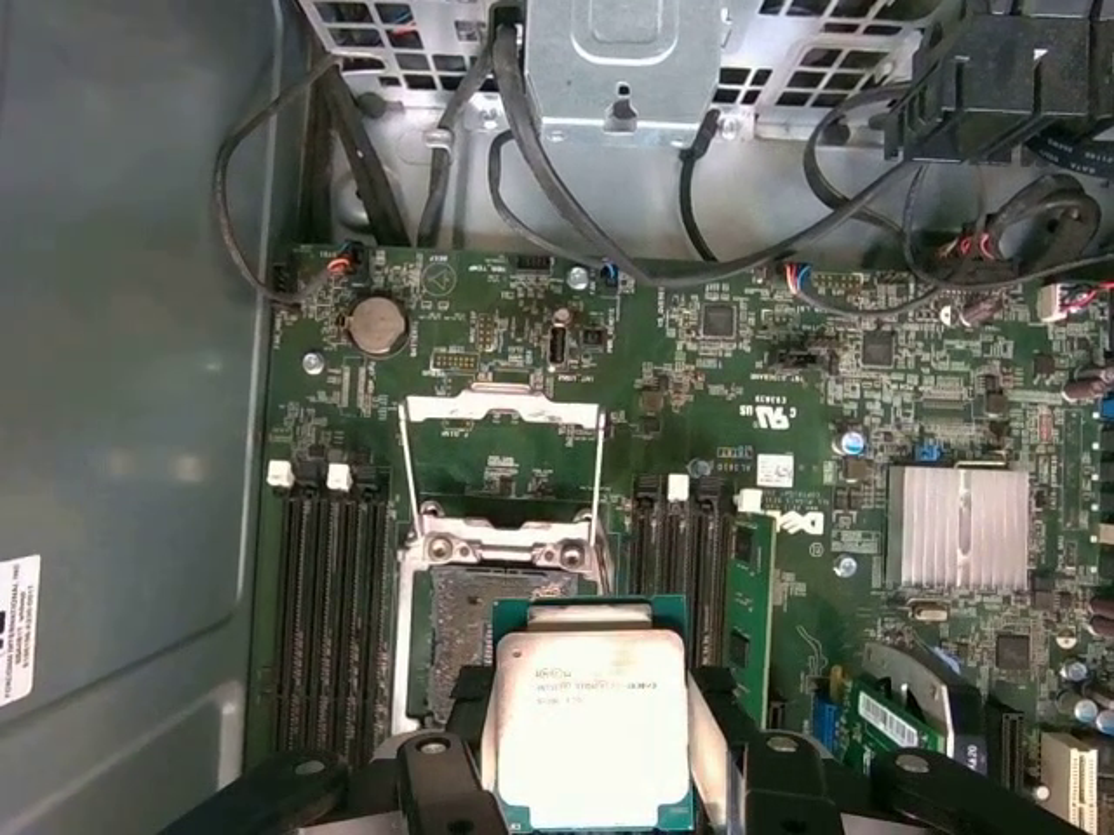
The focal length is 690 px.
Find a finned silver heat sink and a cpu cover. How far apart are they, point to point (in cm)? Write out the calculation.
Finned silver heat sink: pixel (958, 522), depth ≈ 23.5 cm
Cpu cover: pixel (507, 409), depth ≈ 24.8 cm
Difference across the image ≈ 16.0 cm
Depth difference = 24.8 - 23.5 = 1.3 cm
Distance = √(difference across the image² + depth difference²) = √(16.0² + 1.3²) = 16.1 cm
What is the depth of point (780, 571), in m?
0.246
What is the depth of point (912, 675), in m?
0.193
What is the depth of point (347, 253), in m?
0.233
